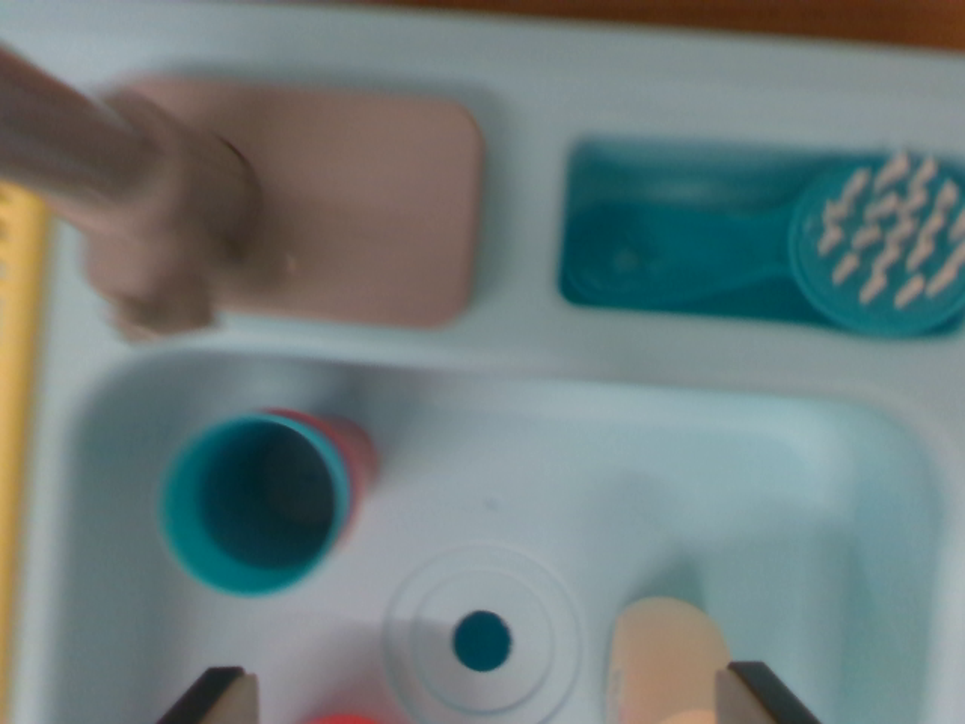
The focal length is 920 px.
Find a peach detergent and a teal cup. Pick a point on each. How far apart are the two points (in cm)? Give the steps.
Peach detergent: at (667, 656), depth ~ 22.8 cm
Teal cup: at (249, 506), depth ~ 24.6 cm
Offset across the image ~ 11.3 cm
Depth offset = 24.6 - 22.8 = 1.8 cm
Distance = sqrt(offset across the image**2 + depth offset**2) = sqrt(11.3**2 + 1.8**2) = 11.4 cm
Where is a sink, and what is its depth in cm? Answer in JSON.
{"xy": [845, 483], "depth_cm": 25.7}
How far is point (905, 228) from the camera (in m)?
0.195
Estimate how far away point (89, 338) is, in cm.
21.1
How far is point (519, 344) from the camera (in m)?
0.208
